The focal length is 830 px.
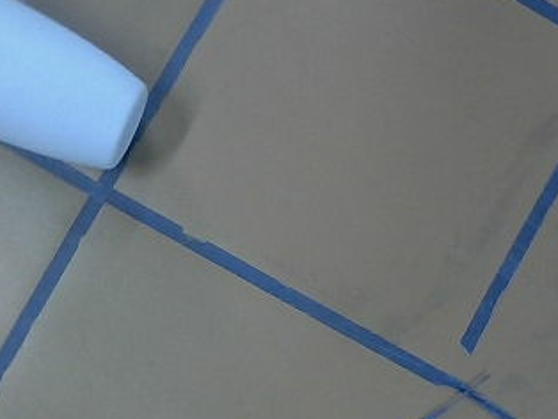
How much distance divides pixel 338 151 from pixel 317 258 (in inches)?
2.67

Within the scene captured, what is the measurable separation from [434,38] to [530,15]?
0.209 feet

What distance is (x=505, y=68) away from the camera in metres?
0.526

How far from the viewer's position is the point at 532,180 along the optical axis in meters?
0.519

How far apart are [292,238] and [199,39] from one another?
13.6cm

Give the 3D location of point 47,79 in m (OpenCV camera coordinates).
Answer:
(-0.123, -0.069, 0.450)

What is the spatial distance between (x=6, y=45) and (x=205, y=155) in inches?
5.15

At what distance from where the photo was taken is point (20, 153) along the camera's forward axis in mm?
512

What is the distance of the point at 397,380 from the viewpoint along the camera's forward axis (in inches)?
19.83

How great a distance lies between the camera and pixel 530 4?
531 mm

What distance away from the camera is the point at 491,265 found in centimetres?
51.3

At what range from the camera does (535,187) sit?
0.519 meters

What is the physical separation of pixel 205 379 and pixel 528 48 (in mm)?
291

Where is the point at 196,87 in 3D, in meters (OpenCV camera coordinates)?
(-0.051, -0.075, 0.520)

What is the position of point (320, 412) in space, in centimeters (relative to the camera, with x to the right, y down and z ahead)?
(2.6, 12.5, 50.0)

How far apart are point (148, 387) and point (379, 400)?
0.142 m

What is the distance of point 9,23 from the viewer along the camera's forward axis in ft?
1.474

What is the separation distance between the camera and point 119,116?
0.460 meters
